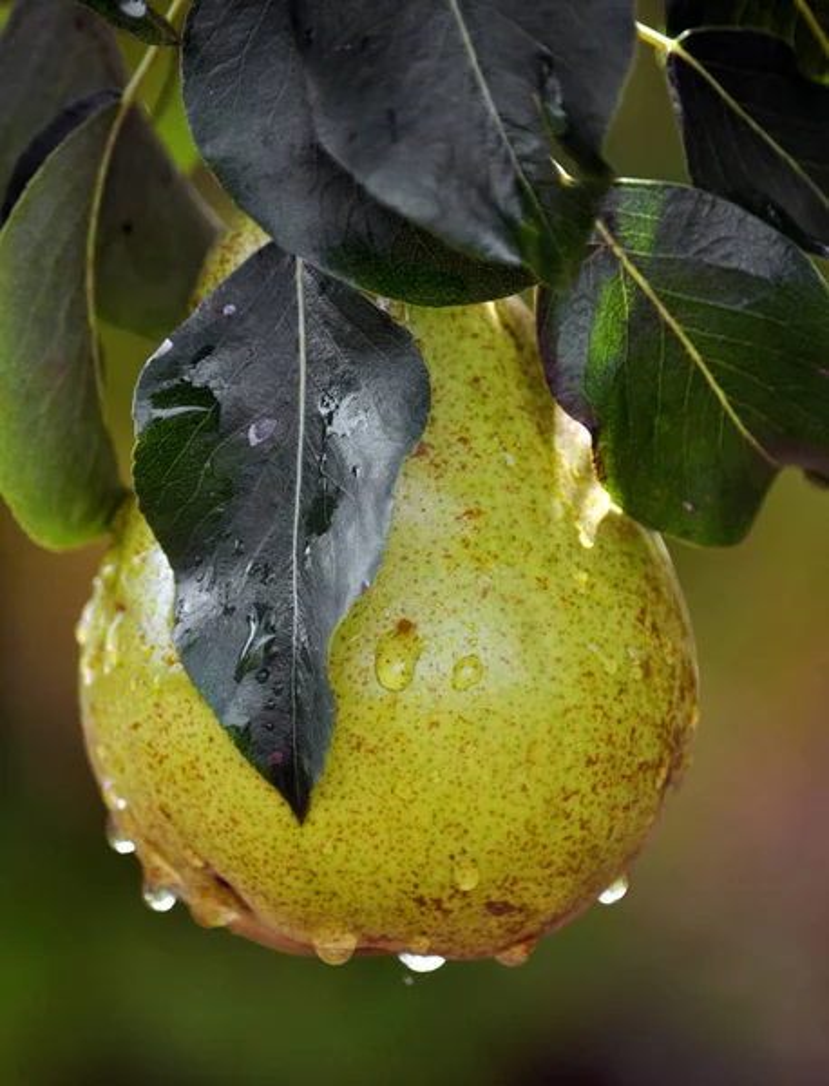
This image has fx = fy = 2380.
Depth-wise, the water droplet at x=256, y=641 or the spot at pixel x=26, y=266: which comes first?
the water droplet at x=256, y=641
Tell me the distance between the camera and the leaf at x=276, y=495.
27.0 cm
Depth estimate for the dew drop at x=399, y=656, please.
28.9 cm
